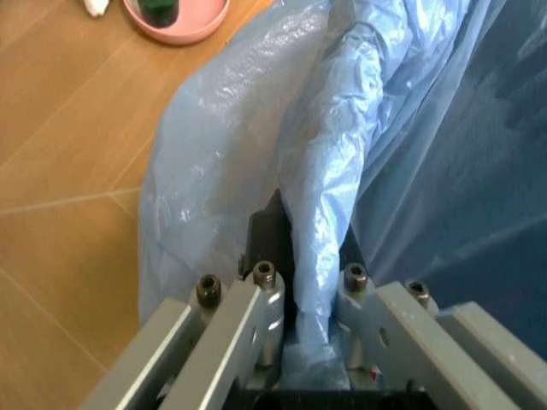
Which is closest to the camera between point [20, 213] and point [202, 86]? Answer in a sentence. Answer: Depth-wise, of point [20, 213] and point [202, 86], the nearer is point [202, 86].
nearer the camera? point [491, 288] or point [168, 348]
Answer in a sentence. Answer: The nearer to the camera, of point [491, 288] and point [168, 348], is point [168, 348].
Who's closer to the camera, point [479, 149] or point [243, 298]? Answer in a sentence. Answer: Of point [479, 149] and point [243, 298], the camera is closer to point [243, 298].
